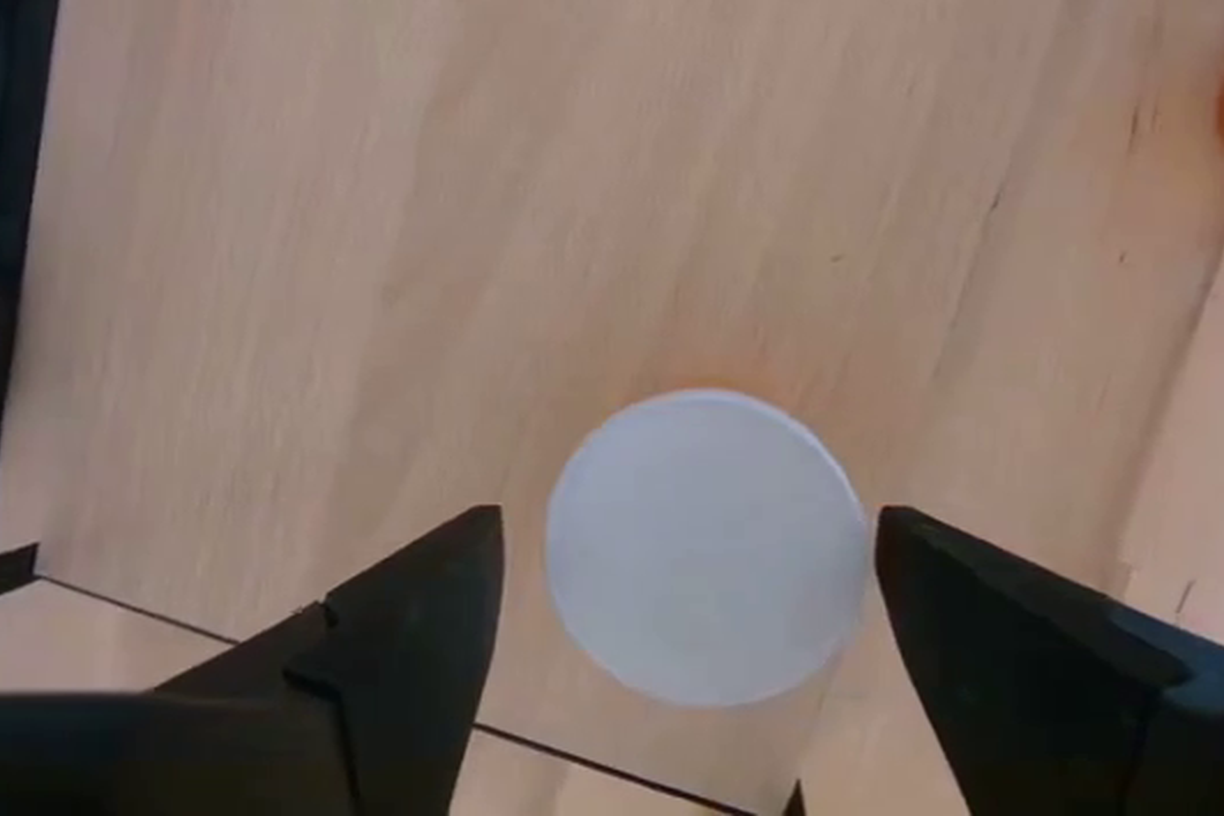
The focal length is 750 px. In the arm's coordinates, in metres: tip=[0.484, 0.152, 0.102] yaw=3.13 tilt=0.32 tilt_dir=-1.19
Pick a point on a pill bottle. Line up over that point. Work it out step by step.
Pill bottle: at (701, 547)
Where the gripper would land: (701, 533)
Offset right in the picture ≈ 0.000 m
Offset up in the picture ≈ 0.000 m
Picture right, in the arm's axes = (cos(yaw), sin(yaw)) = (cos(3.13), sin(3.13)) = (-1.000, 0.012)
Picture up, in the arm's axes = (-sin(yaw), cos(yaw)) = (-0.012, -1.000)
Move = offset right × picture right + offset up × picture up = 0.000 × (-1.000, 0.012) + 0.000 × (-0.012, -1.000) = (0.000, 0.000) m
Target = tip + move = (0.484, 0.152) + (0.000, 0.000) = (0.484, 0.152) m
Length of the move = √(0.000² + 0.000²) = 0.000 m
Lined up before the move (within 0.02 m)? 0.000 < 0.02, so yes
